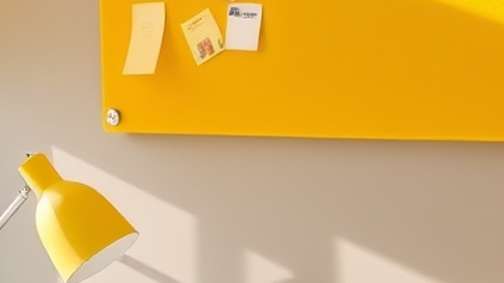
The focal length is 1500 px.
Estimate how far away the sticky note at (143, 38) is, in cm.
233.2
